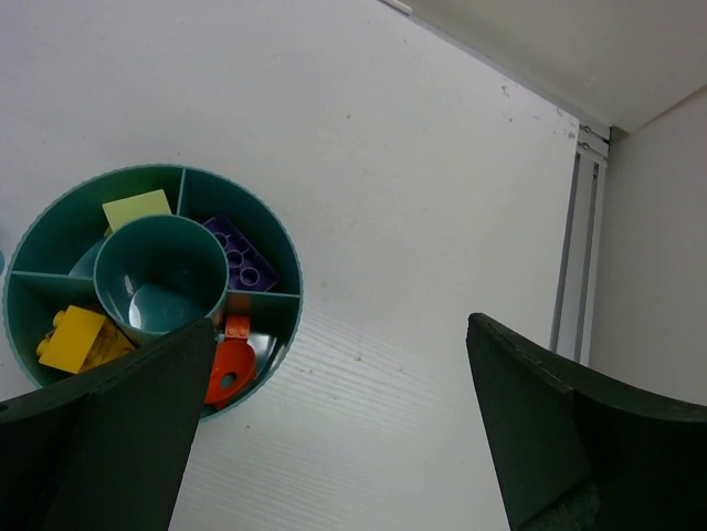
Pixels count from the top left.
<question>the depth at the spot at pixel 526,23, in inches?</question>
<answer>Approximately 19.7 inches.</answer>
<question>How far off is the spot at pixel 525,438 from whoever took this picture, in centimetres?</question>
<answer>Close to 9.9 centimetres.</answer>
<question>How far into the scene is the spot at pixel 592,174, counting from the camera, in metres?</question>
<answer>It's about 0.546 metres away.</answer>
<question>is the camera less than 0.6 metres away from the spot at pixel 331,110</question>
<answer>Yes</answer>
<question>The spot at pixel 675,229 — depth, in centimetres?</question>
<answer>It's roughly 44.9 centimetres from the lens.</answer>
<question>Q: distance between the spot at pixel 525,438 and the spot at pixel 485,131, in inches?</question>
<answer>The distance is about 17.4 inches.</answer>
